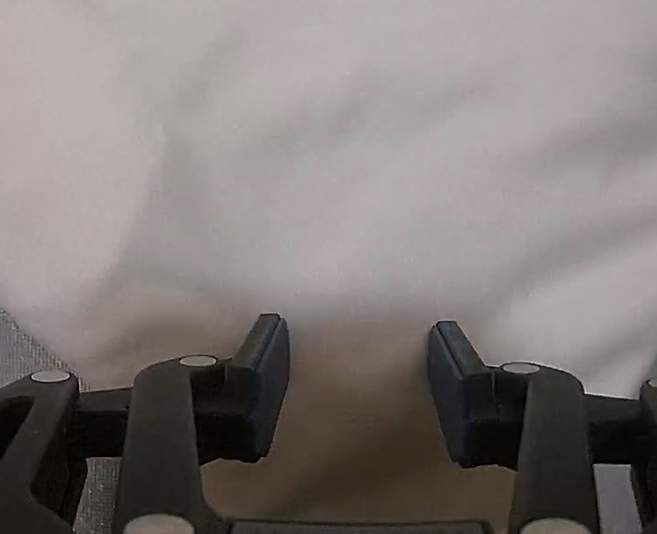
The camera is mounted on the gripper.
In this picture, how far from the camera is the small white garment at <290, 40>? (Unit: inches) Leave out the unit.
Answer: 6.4
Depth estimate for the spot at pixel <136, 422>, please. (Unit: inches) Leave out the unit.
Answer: 3.3
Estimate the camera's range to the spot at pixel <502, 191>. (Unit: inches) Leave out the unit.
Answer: 6.7
